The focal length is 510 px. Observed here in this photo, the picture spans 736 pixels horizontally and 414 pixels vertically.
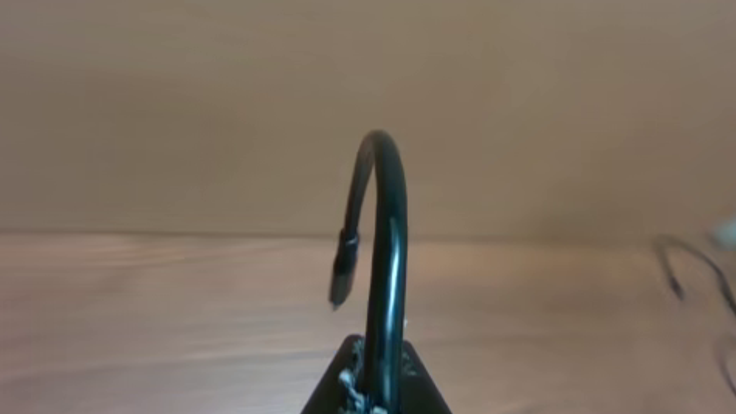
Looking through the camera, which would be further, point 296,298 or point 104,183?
point 296,298

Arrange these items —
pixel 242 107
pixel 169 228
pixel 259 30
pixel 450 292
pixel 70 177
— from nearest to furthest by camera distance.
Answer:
pixel 259 30 < pixel 242 107 < pixel 70 177 < pixel 169 228 < pixel 450 292

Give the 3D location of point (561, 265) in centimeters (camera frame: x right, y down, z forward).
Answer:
(32.5, 9.8, 83.8)

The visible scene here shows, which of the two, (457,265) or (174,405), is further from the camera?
(457,265)

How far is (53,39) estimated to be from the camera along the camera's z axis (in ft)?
1.398

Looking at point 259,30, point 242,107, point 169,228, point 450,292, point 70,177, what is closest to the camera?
point 259,30

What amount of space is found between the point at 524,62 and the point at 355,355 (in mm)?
518

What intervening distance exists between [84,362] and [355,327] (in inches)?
11.98

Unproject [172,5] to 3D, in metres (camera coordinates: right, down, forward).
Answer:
(-0.164, -0.170, 0.421)

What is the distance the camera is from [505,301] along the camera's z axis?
756mm

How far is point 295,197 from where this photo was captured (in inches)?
25.52

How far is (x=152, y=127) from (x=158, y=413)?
29.4 cm

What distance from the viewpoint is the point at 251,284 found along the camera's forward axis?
653mm

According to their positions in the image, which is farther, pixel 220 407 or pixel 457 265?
pixel 457 265

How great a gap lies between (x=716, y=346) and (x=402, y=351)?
96.8 cm

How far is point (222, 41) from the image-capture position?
0.455m

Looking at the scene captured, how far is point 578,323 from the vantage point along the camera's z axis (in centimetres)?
77.3

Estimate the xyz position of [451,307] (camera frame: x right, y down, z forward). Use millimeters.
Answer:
(120, 143, 722)

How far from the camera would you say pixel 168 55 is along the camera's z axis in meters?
0.458

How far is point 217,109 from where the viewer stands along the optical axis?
516 mm

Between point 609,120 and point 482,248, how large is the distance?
0.278 metres

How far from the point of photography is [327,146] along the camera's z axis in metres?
0.587

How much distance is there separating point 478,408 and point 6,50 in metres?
0.626
